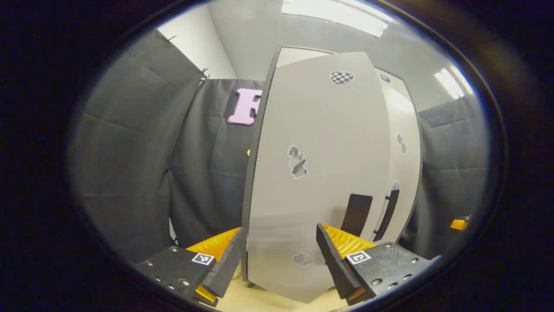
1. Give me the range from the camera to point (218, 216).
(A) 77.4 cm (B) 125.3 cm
A
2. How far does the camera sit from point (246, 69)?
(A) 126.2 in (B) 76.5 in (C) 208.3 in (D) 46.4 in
B
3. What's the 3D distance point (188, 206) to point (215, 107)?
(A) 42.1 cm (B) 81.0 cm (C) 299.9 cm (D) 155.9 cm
B
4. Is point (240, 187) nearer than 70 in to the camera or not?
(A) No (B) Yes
B
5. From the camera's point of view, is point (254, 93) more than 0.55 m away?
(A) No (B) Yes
B
